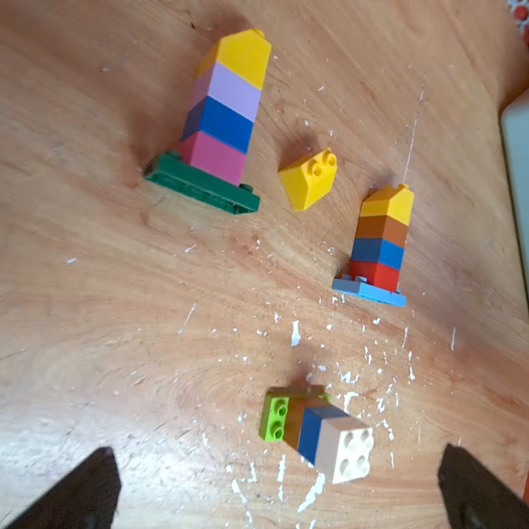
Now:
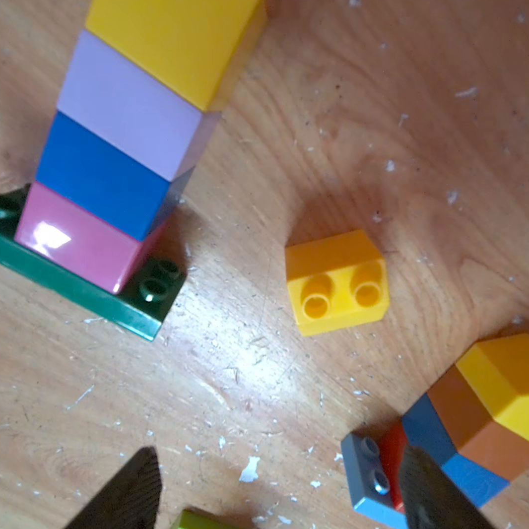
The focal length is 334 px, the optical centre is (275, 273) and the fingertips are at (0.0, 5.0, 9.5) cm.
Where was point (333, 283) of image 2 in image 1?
[316, 162]
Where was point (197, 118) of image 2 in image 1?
[258, 93]
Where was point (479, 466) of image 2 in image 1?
[391, 244]
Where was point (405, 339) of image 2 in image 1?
[338, 210]
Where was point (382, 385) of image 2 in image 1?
[337, 241]
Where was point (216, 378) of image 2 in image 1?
[264, 267]
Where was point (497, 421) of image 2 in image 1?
[388, 215]
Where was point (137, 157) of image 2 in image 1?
[239, 112]
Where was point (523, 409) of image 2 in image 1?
[393, 204]
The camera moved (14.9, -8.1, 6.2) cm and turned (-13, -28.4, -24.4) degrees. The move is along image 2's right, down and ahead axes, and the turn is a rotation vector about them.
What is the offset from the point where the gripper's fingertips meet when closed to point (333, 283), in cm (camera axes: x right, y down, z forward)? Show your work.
In image 1: (316, 162)
Lens distortion: small
Without the rotation = (316, 162) rotated by (13, 28.4, 24.4) degrees = (614, 108)
Disparity in x = 614 − 333 = 281 px
Pixels from centre = 614 − 275 = 339 px
Depth = (focal length × move right − pixels from centre × move ahead) ÷ disparity = (334 × 14.9 − 339 × 6.2) ÷ 281 = (4976.6 − 2101.8) ÷ 281 = 2874.8 ÷ 281 = 10.2 cm
Right of the camera = (x − centre x) × depth ÷ focal length = (333 − 275) × 10.2 ÷ 334 = 1.8 cm
Down from the camera = (y − centre y) × depth ÷ focal length = (283 − 273) × 10.2 ÷ 334 = 0.3 cm
From the fingertips = (right, down, depth) − fingertips = (1.8, 0.3, 10.2) − (0.0, 5.0, 9.5) = (1.8, -4.7, 0.7) cm
Would the fingertips close on that exact spot? no
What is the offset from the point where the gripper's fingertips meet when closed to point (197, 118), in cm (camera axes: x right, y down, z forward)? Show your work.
In image 1: (258, 93)
Lens distortion: small
Without the rotation = (258, 93) rotated by (13, 28.4, 24.4) degrees = (578, -13)
Disparity in x = 578 − 197 = 381 px
Pixels from centre = 578 − 275 = 303 px
Depth = (focal length × move right − pixels from centre × move ahead) ÷ disparity = (334 × 14.9 − 303 × 6.2) ÷ 381 = (4976.6 − 1878.6) ÷ 381 = 3098 ÷ 381 = 8.1 cm
Right of the camera ≈ -1.9 cm
Down from the camera ≈ -3.6 cm
From the fingertips = (right, down, depth) − fingertips = (-1.9, -3.6, 8.1) − (0.0, 5.0, 9.5) = (-1.9, -8.6, -1.4) cm
Would the fingertips close on that exact spot? no
